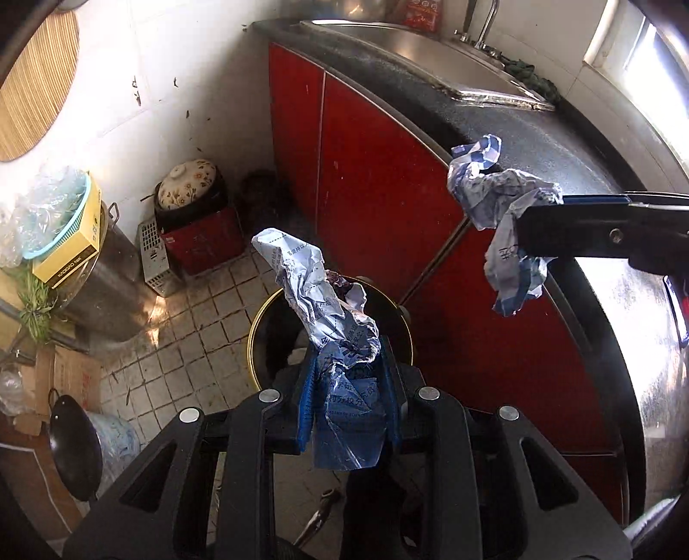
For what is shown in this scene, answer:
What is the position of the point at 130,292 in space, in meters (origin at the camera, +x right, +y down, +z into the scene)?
(-0.748, 0.045, 0.698)

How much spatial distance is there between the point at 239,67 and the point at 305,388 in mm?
909

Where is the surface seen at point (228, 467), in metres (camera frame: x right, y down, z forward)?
(-0.028, 0.045, 0.047)

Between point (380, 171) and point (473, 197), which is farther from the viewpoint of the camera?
point (380, 171)

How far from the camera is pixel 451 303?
0.398 metres

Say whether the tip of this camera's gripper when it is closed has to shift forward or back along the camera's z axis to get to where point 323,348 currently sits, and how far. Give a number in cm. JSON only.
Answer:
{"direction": "back", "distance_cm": 2.2}

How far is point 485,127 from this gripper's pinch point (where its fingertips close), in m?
0.263

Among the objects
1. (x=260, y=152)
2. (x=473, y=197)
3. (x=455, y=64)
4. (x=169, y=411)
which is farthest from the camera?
(x=260, y=152)

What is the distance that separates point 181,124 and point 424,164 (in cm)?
80.0

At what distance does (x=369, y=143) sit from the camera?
0.401m

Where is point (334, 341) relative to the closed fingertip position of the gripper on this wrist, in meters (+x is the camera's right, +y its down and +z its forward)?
(-0.004, -0.008, -0.019)

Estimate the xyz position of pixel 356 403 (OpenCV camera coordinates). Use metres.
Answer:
(0.004, 0.044, 0.087)

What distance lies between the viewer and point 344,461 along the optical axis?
81mm

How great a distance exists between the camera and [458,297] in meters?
0.375

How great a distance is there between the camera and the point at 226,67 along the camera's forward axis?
552mm

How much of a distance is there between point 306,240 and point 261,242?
902 mm

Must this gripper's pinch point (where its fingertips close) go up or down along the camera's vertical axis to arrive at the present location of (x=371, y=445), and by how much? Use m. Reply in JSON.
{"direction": "down", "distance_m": 0.027}

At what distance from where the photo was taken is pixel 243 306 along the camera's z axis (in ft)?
2.957

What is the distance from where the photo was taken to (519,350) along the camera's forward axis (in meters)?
0.286

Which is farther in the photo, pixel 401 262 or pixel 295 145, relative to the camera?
pixel 295 145

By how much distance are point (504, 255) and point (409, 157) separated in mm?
295

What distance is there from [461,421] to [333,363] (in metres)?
0.055

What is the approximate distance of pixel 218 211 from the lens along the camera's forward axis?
744 mm

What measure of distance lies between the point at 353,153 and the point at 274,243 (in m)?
0.392

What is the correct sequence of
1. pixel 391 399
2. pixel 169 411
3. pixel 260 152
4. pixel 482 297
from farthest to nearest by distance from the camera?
1. pixel 260 152
2. pixel 169 411
3. pixel 482 297
4. pixel 391 399

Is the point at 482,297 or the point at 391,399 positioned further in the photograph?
the point at 482,297

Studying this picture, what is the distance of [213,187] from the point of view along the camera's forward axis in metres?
0.725
